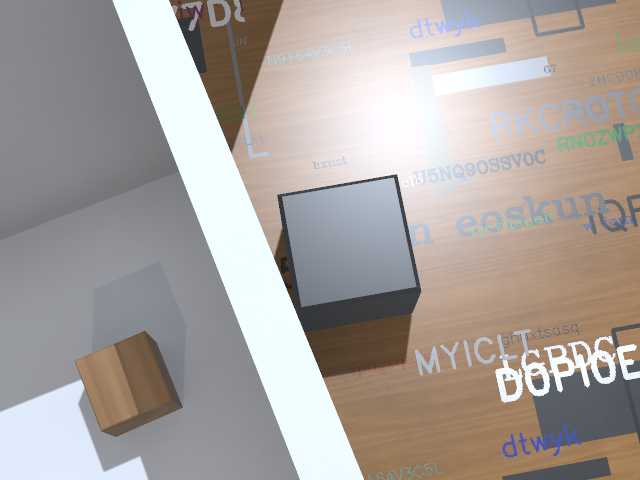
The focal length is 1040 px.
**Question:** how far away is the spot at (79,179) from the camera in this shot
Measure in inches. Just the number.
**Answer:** 14.4

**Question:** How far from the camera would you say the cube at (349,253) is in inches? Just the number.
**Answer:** 13.7

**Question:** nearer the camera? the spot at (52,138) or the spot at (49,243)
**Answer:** spot at (52,138)

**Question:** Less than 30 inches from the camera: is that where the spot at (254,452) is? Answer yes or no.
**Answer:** yes

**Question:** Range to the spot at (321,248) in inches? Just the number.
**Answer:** 13.7

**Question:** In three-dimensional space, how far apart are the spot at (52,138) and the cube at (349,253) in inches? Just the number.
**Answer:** 4.1

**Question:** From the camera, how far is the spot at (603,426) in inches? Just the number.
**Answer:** 14.7

